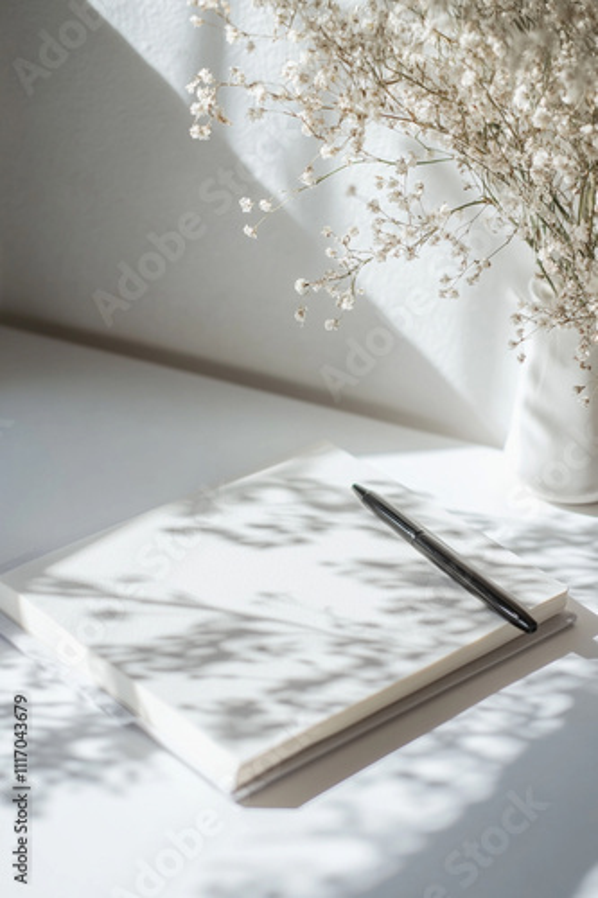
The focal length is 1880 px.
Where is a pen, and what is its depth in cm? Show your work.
Location: (448, 561)
Edge pixels: (354, 485), (536, 629)
Apparent size = √((536 − 354)² + (629 − 485)²) = 232 px
Actual size ≈ 12.3 cm
Distance = focal length × actual size ÷ apparent size = 1880 × 12.3 ÷ 232 = 99.7 cm
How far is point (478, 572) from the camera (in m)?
0.993
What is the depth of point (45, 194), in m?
1.307
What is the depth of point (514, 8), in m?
0.908
